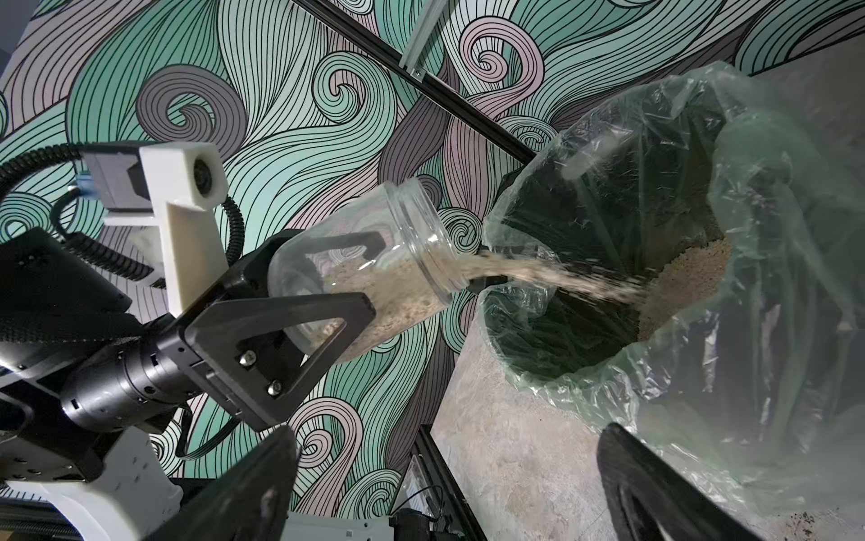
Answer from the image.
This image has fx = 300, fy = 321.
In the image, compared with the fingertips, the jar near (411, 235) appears higher.
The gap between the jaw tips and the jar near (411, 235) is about 94 mm.
